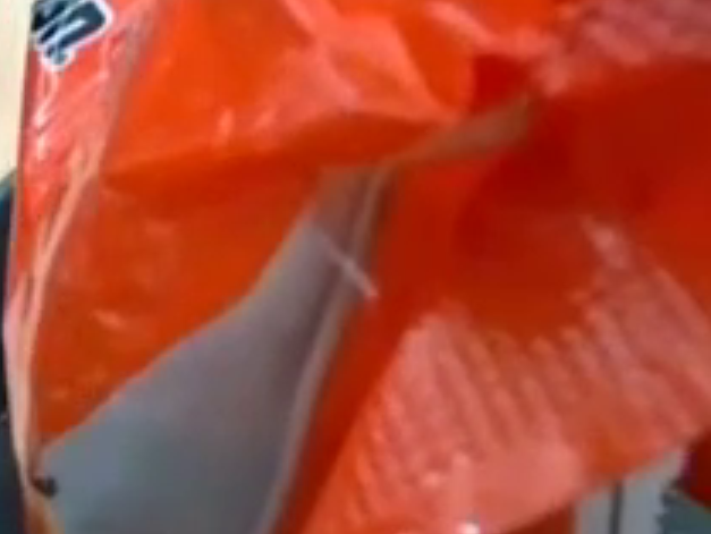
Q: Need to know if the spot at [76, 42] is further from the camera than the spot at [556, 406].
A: Yes.
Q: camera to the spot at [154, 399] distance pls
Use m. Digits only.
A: 0.061
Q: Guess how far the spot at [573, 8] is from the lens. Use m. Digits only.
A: 0.054
